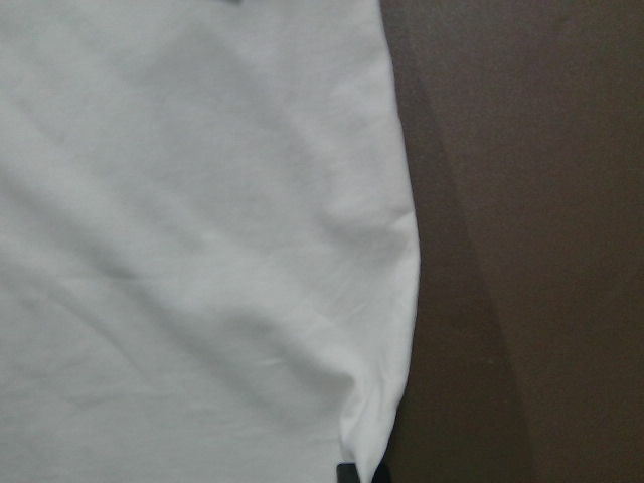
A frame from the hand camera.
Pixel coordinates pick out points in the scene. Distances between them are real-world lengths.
How far is the spot at pixel 364,306 to the spot at pixel 439,296? A rough figure will do.
Answer: roughly 0.03 meters
How far is the spot at pixel 300,77 to the spot at pixel 430,109? A rough figure will do.
Answer: roughly 0.05 meters
How far is the spot at pixel 605,453 to the spot at pixel 437,341? A rough figure will do.
Answer: roughly 0.07 meters
Quick one: depth of the spot at pixel 300,77? A rough figure will do.
Answer: roughly 0.18 meters
Report the depth value at the spot at pixel 437,341. A rough figure will do.
Answer: roughly 0.17 meters
